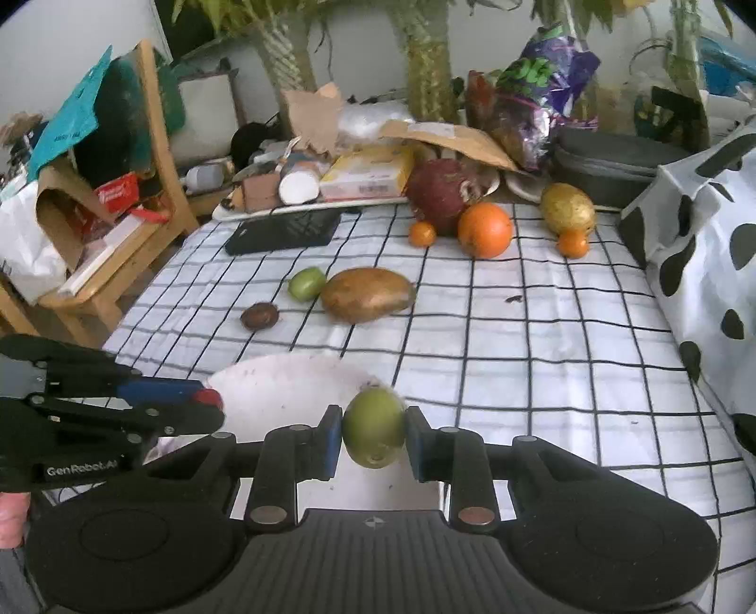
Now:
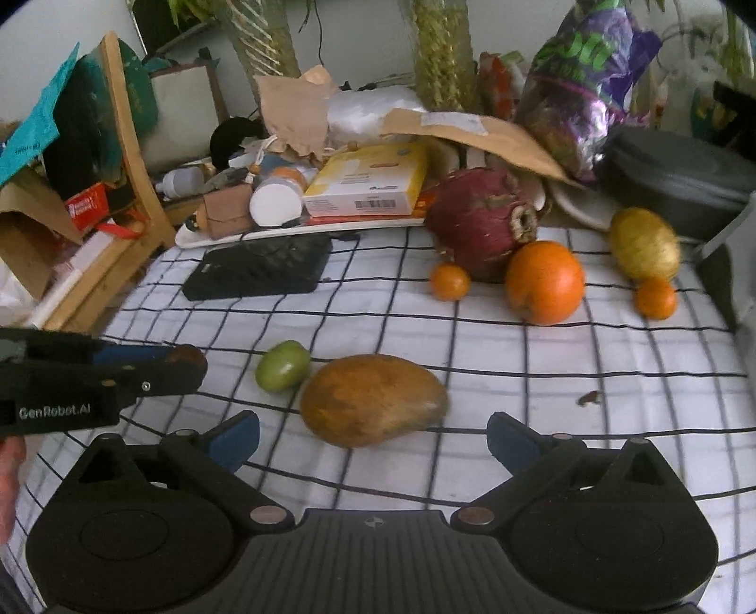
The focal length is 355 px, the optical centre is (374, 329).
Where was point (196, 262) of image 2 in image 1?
[232, 231]
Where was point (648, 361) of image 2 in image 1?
[563, 280]
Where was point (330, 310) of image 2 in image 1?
[339, 254]
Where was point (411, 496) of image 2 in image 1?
[391, 351]
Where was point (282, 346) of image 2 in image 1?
[306, 270]
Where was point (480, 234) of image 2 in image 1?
[440, 199]
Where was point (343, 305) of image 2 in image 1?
[348, 251]
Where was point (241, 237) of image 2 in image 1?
[271, 212]
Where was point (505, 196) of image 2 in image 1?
[456, 174]
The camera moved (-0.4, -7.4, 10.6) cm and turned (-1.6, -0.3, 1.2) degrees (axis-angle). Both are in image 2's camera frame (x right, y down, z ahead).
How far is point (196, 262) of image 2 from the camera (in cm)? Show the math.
Match in image 1: (232, 231)
Lens distortion: too large to triangulate
Estimated depth ≈ 36.2 cm
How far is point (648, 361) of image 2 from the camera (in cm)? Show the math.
Match in image 1: (563, 280)
Lens distortion: too large to triangulate
Estimated depth ≈ 17.2 cm
